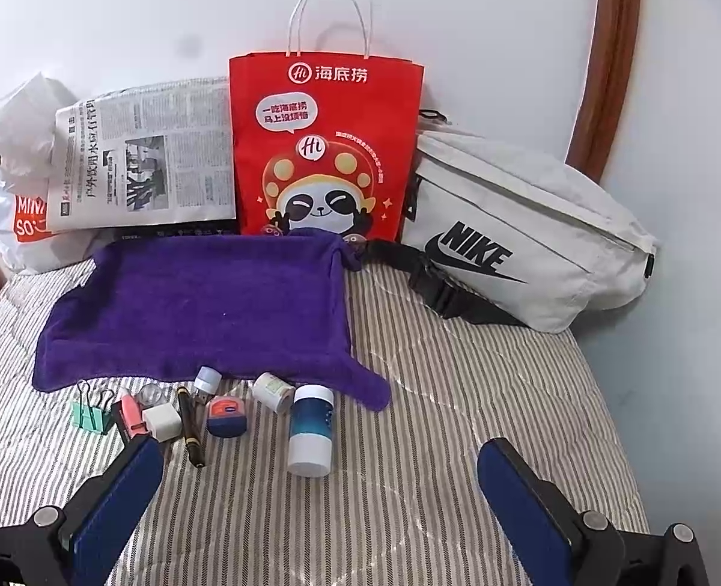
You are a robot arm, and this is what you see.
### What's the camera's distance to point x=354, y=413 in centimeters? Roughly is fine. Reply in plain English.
The z-distance from the camera to point x=354, y=413 is 34 cm.

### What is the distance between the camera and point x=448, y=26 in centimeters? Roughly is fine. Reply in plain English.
The photo places point x=448, y=26 at a depth of 42 cm.

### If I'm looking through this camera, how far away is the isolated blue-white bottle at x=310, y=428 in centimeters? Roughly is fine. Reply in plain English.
The distance between the camera and the isolated blue-white bottle at x=310, y=428 comes out to 28 cm.

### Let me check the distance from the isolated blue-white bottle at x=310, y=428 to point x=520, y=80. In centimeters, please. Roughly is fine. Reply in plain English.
The distance of the isolated blue-white bottle at x=310, y=428 from point x=520, y=80 is about 58 cm.

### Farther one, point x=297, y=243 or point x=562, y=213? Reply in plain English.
Looking at point x=297, y=243 and point x=562, y=213, the one further back is point x=297, y=243.

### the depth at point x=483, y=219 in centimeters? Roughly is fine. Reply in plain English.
From the viewpoint of this photo, point x=483, y=219 is 43 cm away.

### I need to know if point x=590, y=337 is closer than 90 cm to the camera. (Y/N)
Y.

